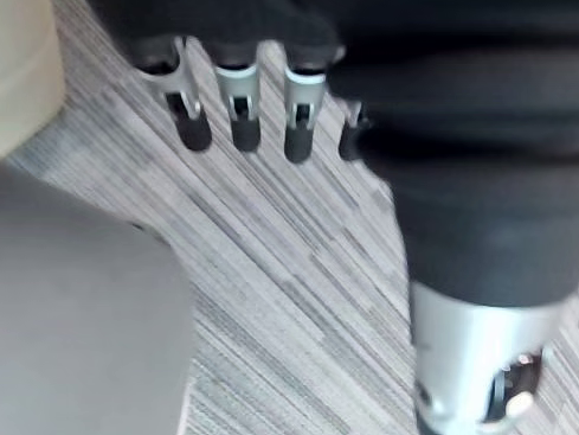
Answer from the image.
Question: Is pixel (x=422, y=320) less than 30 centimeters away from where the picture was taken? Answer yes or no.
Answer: Yes.

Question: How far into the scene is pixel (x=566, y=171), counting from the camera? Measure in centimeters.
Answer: 8.9

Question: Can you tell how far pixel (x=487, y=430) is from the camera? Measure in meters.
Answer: 0.126

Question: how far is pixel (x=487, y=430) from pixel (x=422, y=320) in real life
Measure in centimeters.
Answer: 4.9

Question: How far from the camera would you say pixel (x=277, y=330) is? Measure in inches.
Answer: 24.4

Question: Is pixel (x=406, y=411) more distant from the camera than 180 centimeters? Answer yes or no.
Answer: No.

